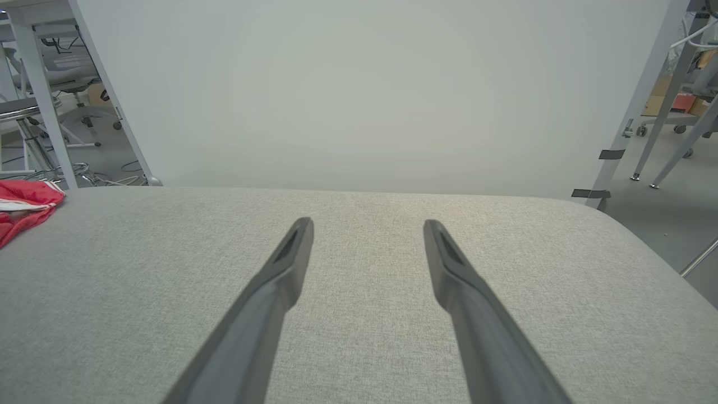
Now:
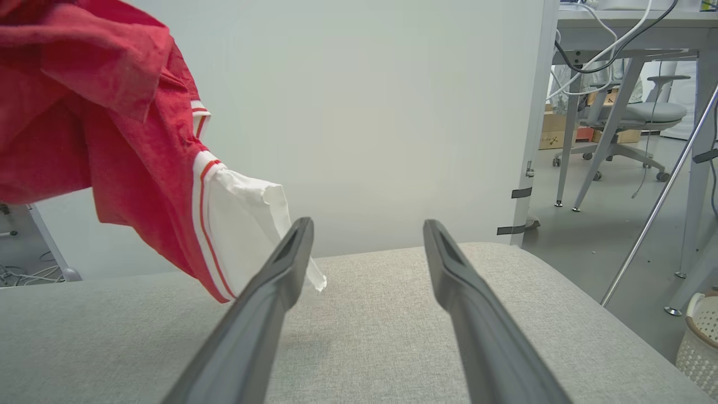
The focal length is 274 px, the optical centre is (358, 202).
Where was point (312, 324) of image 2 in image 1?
[389, 247]
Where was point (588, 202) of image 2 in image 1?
[670, 181]
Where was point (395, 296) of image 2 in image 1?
[469, 236]
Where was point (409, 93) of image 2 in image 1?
[509, 25]
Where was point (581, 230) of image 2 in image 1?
[656, 209]
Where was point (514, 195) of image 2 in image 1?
[602, 156]
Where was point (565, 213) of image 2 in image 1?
[640, 188]
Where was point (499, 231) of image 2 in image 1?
[574, 193]
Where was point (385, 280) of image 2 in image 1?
[457, 220]
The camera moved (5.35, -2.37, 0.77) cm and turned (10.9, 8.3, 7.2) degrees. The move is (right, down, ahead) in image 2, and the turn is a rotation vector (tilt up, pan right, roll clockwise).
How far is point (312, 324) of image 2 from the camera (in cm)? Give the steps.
In image 1: (389, 247)
Lens distortion: small
Without the rotation = (389, 247) rotated by (-10.9, -8.3, -7.2) degrees = (359, 300)
Disparity in x = 359 - 312 = 47 px
Pixels from centre = 359 - 358 = 1 px
Depth = (focal length × move right - pixels from centre × move ahead) / disparity = (274 × 5.35 - 1 × 0.77) / 47 = (1465.9 - 0.77) / 47 = 1465.13 / 47 = 31.2 cm
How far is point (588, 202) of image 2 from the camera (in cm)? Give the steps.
In image 1: (670, 181)
Lens distortion: too large to triangulate
Depth ≈ 155.6 cm
